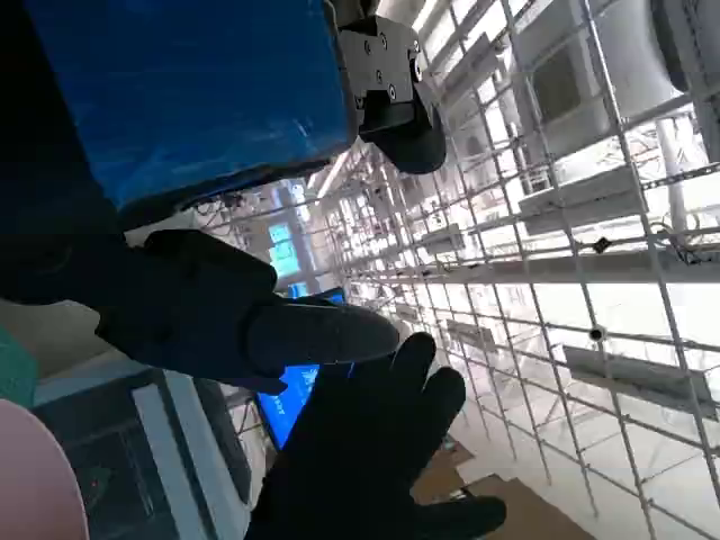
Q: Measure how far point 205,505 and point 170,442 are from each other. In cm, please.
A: ~17.1 centimetres.
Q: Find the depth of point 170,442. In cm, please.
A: ~99.7 centimetres.
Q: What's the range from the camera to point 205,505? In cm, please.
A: ~101.4 centimetres.
